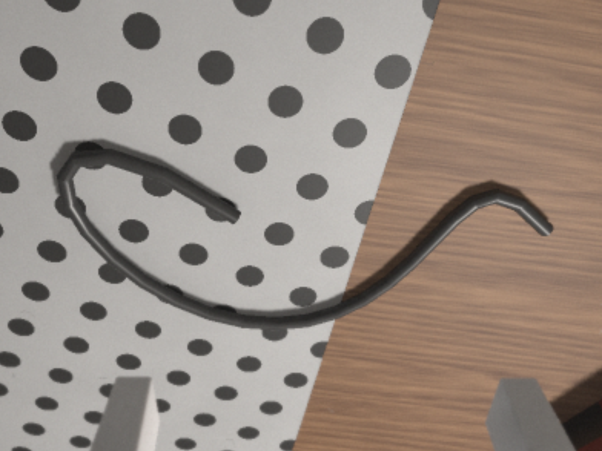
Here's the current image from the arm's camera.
Question: What's the range from the camera to the spot at (581, 5)?
a) 508 millimetres
b) 103 millimetres
c) 299 millimetres
d) 176 millimetres
Answer: d

Question: Find the distance between the spot at (590, 411) and the camera.
a) 1356 millimetres
b) 2918 millimetres
c) 292 millimetres
d) 630 millimetres
Answer: c

Question: distance camera the spot at (578, 201)
a) 329 millimetres
b) 219 millimetres
c) 495 millimetres
d) 744 millimetres
Answer: b

Question: Distance of the spot at (355, 336) from the lens?
a) 89 millimetres
b) 181 millimetres
c) 259 millimetres
d) 127 millimetres
Answer: c

Question: how far between the spot at (366, 77) and the spot at (355, 336)
a) 117 millimetres
b) 35 millimetres
c) 64 millimetres
d) 215 millimetres
Answer: a

Question: What is the Euclidean distance between the spot at (134, 207) and the spot at (590, 411)?
a) 131 millimetres
b) 716 millimetres
c) 406 millimetres
d) 230 millimetres
Answer: d

Question: What's the depth to the spot at (513, 108)?
a) 195 millimetres
b) 113 millimetres
Answer: a

